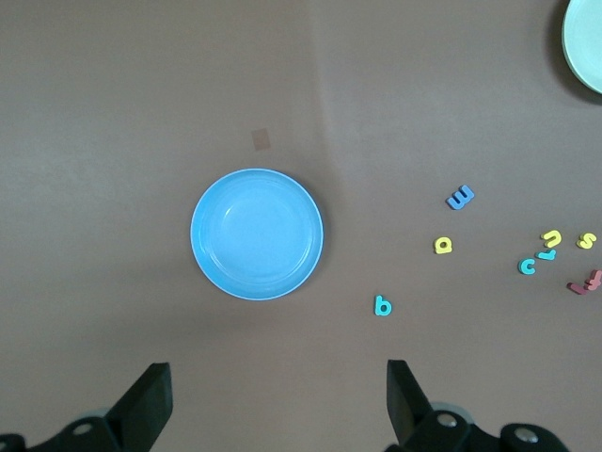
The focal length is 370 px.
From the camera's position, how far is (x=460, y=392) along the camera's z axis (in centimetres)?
59.5

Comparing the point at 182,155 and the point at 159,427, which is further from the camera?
the point at 182,155

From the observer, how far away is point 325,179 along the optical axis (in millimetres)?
555

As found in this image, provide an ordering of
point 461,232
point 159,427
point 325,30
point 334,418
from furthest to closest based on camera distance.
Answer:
1. point 334,418
2. point 461,232
3. point 325,30
4. point 159,427

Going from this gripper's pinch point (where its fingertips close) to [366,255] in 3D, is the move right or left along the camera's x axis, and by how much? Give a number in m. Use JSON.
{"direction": "right", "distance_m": 0.107}

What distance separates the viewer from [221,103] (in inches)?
21.35

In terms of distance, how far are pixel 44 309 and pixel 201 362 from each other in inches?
10.47

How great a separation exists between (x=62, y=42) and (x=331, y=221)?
0.48 meters

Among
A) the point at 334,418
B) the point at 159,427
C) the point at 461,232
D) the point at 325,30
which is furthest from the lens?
the point at 334,418

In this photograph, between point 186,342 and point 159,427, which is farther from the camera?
point 186,342

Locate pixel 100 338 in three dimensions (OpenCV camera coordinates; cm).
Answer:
(-33.0, 17.6, 58.6)

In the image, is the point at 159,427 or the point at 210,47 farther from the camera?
the point at 210,47

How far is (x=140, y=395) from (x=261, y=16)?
547 mm

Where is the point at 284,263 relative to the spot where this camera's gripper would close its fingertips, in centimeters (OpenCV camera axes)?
(-2.0, -1.1, 39.9)

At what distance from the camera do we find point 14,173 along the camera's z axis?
21.91 inches

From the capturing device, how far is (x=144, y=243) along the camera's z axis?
1.864ft

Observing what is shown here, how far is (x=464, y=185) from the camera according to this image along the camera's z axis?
555 millimetres

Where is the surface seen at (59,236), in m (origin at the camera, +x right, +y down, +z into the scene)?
(-0.384, 0.010, 0.568)

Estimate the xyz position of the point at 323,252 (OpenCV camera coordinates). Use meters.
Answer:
(0.030, 0.035, 0.568)

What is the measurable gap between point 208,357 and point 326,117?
422mm

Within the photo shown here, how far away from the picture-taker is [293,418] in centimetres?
60.2

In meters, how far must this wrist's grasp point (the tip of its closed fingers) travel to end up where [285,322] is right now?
0.43

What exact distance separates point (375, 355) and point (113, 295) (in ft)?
1.42

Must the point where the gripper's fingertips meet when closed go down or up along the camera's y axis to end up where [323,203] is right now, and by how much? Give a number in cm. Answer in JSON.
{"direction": "up", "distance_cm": 10.2}

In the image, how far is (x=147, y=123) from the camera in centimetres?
54.7

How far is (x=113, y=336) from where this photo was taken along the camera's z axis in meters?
0.59

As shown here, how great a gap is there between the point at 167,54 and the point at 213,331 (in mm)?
430
